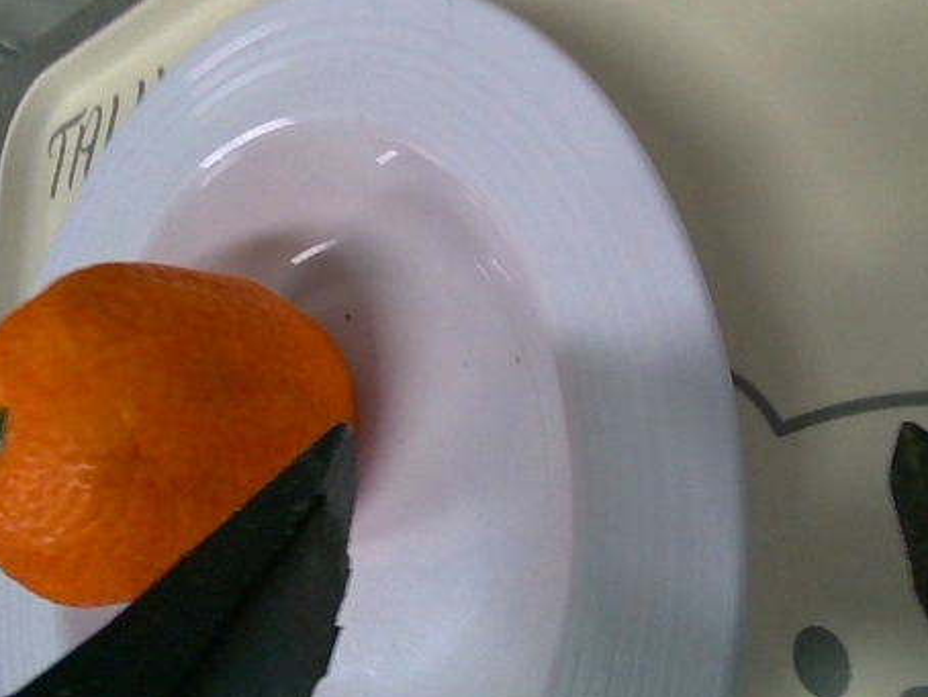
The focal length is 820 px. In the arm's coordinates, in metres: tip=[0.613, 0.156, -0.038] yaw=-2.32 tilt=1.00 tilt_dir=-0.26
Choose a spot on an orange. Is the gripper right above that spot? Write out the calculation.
Orange: pixel (142, 395)
Where the gripper would land: (696, 457)
Gap right in the picture ~ -0.090 m
Gap up in the picture ~ 0.012 m
Picture right, in the arm's axes = (cos(yaw), sin(yaw)) = (cos(-2.32), sin(-2.32)) = (-0.681, -0.732)
Picture up, in the arm's axes = (-sin(yaw), cos(yaw)) = (0.732, -0.681)
Move = gap right * picture right + gap up * picture up = -0.090 * (-0.681, -0.732) + 0.012 * (0.732, -0.681) = (0.070, 0.058) m
Target = tip + move = (0.613, 0.156) + (0.070, 0.058) = (0.683, 0.214) m
Length of the move = sqrt(0.070**2 + 0.058**2) = 0.091 m
Lined up (within 0.02 m)? 0.091 >= 0.02, so no
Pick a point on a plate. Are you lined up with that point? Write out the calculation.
Plate: pixel (373, 148)
Where the gripper would land: (696, 457)
Gap right in the picture ~ -0.079 m
Gap up in the picture ~ 0.074 m
Picture right, in the arm's axes = (cos(yaw), sin(yaw)) = (cos(-2.32), sin(-2.32)) = (-0.681, -0.732)
Picture up, in the arm's axes = (-sin(yaw), cos(yaw)) = (0.732, -0.681)
Move = gap right * picture right + gap up * picture up = -0.079 * (-0.681, -0.732) + 0.074 * (0.732, -0.681) = (0.108, 0.007) m
Target = tip + move = (0.613, 0.156) + (0.108, 0.007) = (0.721, 0.163) m
Length of the move = sqrt(0.108**2 + 0.007**2) = 0.108 m
Lined up (within 0.02 m)? 0.108 >= 0.02, so no
